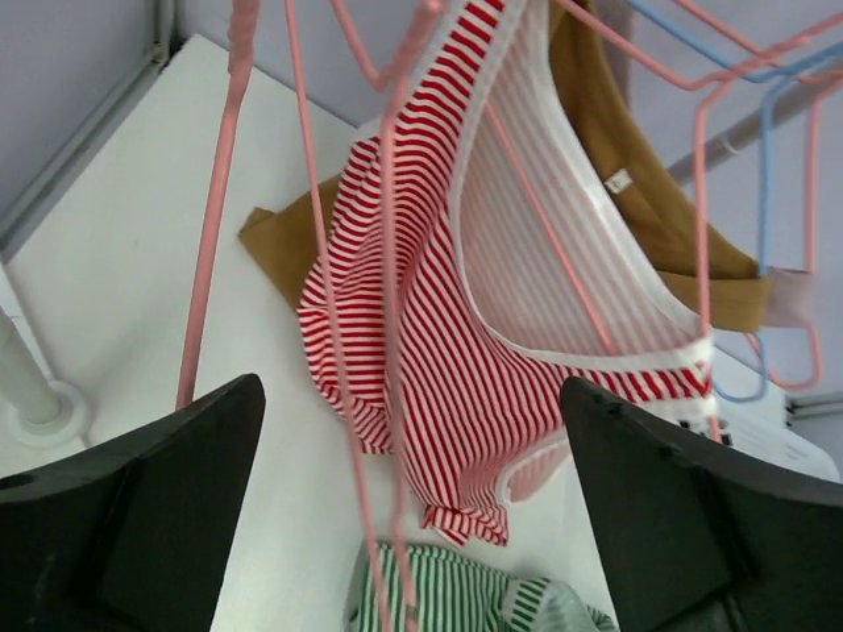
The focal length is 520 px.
The straight-line distance between the gripper tips and the small white tag near column 619, row 181 is 287 mm.
In this image, the grey metal rack pole near column 797, row 99 sits on the gripper's right.
In the gripper's forward direction, the gap from the tips to the grey metal rack pole near column 797, row 99 measures 268 mm.
